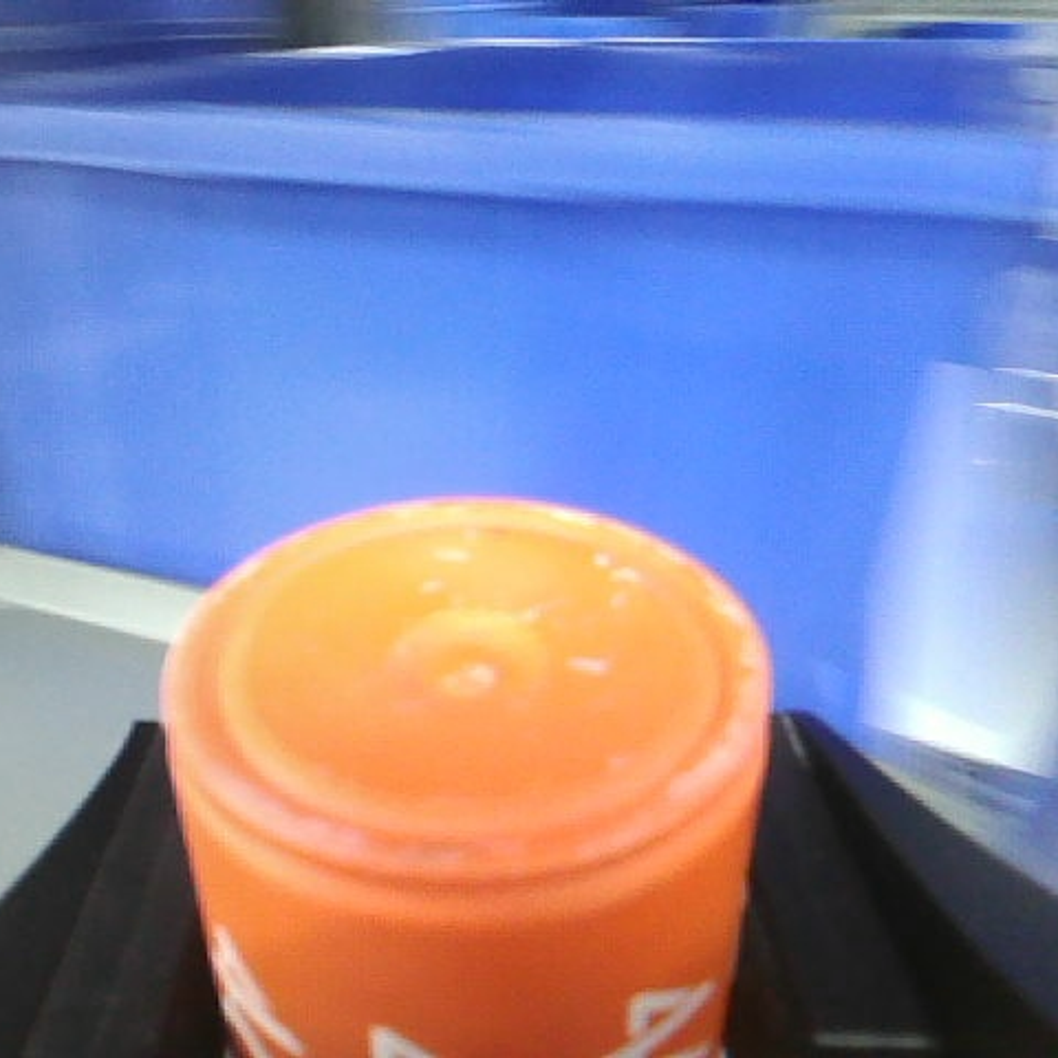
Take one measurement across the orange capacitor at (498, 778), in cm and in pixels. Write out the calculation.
Actual size ≈ 4.3 cm
Edges: (173, 778), (763, 778)
Apparent size = 763 − 173 = 590 px
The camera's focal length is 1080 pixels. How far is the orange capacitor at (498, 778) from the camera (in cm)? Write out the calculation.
Depth = focal length × actual size ÷ apparent size = 1080 × 4.3 ÷ 590 = 7.9 cm
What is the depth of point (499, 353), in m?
0.291
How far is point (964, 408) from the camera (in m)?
0.254
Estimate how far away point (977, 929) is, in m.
0.081
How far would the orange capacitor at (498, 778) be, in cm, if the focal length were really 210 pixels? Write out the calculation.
Depth = focal length × actual size ÷ apparent size = 210 × 4.3 ÷ 590 = 1.5 cm
